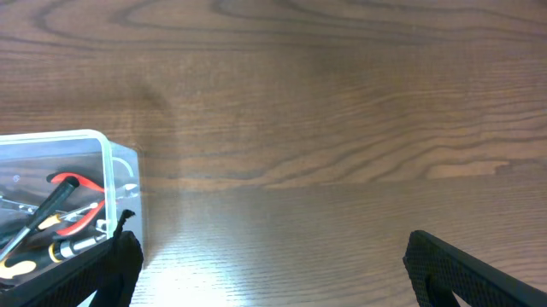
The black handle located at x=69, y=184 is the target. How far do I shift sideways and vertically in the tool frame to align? Go 24.9 centimeters left and 10.5 centimeters down.
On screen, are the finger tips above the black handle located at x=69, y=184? No.
